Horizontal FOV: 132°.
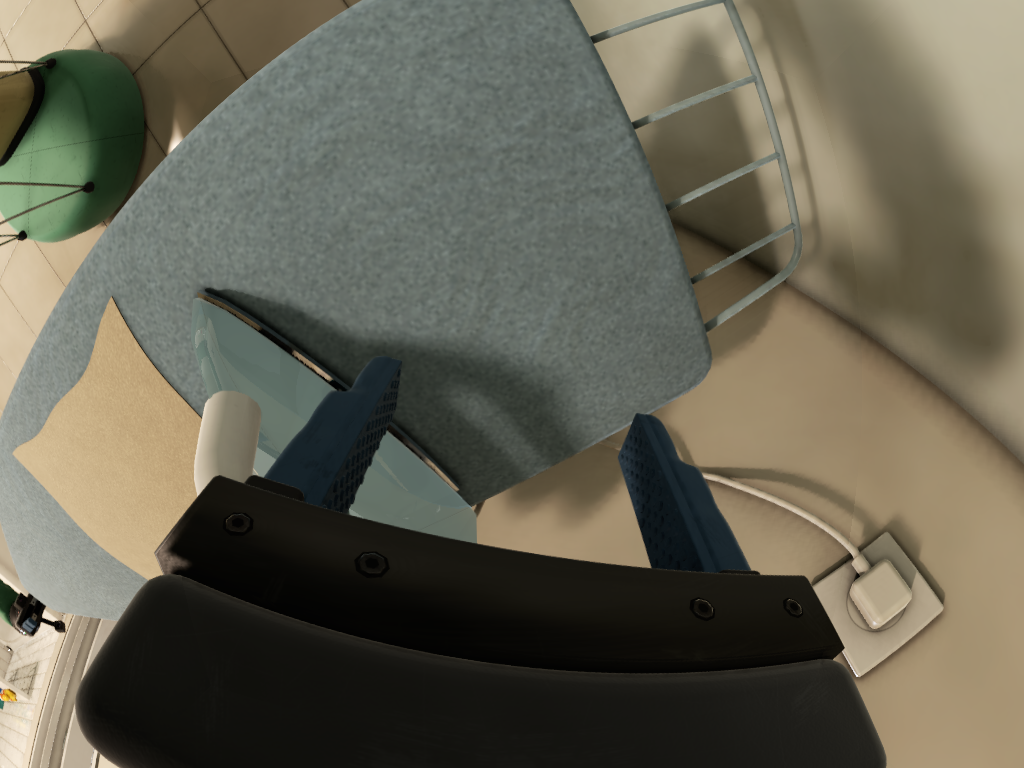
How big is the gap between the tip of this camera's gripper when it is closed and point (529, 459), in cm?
22.9

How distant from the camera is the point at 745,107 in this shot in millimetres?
385

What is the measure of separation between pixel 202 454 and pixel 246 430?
0.098ft

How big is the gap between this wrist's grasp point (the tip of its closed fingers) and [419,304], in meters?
0.16

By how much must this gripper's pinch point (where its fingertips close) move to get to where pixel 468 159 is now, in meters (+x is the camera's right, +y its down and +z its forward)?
(-0.027, -0.142, 0.088)

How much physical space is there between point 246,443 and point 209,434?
22mm

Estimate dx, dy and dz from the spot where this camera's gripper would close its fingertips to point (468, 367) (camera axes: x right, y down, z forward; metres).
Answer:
(-0.032, -0.021, 0.164)

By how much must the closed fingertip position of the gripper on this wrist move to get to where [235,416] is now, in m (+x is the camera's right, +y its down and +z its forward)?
(-0.154, 0.008, 0.060)

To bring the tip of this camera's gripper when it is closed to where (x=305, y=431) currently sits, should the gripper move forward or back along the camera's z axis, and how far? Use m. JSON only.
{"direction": "back", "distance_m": 0.056}

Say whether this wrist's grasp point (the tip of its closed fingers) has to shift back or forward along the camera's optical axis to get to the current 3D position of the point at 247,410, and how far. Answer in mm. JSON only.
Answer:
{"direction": "forward", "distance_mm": 70}

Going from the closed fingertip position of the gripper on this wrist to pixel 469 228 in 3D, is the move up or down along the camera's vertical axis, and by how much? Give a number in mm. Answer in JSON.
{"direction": "up", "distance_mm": 106}

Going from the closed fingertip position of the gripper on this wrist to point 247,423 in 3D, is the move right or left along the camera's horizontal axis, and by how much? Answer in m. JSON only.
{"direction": "left", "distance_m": 0.149}

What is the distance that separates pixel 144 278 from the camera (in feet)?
0.76

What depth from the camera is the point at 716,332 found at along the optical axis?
20.66 inches

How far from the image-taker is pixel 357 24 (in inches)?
7.21

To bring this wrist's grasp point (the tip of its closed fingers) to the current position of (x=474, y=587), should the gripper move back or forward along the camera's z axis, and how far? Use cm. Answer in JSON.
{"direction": "back", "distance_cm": 9.6}

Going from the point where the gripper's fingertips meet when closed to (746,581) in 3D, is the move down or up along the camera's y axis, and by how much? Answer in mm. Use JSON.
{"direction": "down", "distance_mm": 26}

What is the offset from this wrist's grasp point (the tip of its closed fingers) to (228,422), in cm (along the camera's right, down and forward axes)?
(-15.5, 1.1, 5.5)

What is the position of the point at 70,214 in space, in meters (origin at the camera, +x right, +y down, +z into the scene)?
(-1.081, -0.415, 0.647)

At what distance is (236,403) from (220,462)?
1.62 inches
